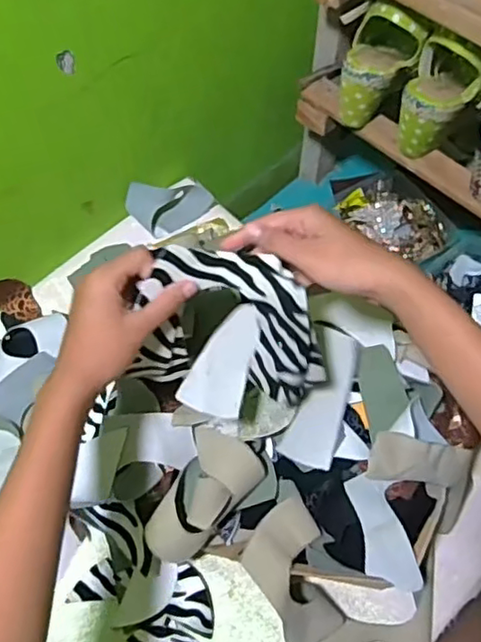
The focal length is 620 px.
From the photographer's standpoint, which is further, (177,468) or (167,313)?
(177,468)

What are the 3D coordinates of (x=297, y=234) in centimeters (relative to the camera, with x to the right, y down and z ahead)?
(4.2, -6.5, 46.6)

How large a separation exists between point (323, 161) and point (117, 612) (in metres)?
0.75

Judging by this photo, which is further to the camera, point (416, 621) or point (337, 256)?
point (416, 621)

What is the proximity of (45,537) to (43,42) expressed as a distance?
0.47 meters

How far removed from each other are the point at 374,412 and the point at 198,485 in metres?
0.18

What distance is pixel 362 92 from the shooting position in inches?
28.49

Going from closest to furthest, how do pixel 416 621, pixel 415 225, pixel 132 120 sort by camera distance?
pixel 416 621
pixel 132 120
pixel 415 225

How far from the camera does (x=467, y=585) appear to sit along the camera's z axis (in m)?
0.65

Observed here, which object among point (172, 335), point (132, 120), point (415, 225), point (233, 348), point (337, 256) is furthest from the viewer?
point (415, 225)

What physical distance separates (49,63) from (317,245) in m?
0.36

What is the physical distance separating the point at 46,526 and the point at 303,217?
28.0 cm

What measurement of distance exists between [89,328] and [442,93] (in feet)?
1.71

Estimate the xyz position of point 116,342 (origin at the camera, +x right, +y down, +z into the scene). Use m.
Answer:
(-0.088, 0.015, 0.435)

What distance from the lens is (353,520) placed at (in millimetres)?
534

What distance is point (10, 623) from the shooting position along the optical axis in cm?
34.3

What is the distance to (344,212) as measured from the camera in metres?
0.95

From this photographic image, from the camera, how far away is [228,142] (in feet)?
3.03

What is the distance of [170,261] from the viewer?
46.2cm

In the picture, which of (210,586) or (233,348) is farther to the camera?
(210,586)

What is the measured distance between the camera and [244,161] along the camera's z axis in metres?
1.00

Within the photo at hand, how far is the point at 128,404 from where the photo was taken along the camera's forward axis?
1.966 ft

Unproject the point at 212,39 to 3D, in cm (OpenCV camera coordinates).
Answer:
(-3.5, -34.2, 74.9)
